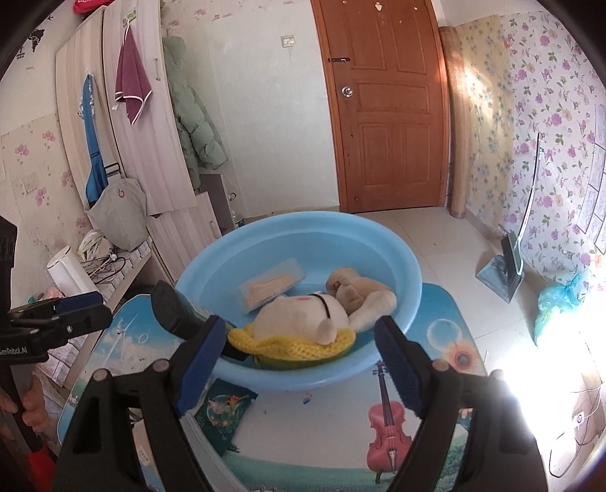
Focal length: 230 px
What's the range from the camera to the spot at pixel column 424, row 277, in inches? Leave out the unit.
41.8
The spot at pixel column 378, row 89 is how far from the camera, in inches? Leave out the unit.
45.3
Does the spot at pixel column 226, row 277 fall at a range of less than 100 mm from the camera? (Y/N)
N
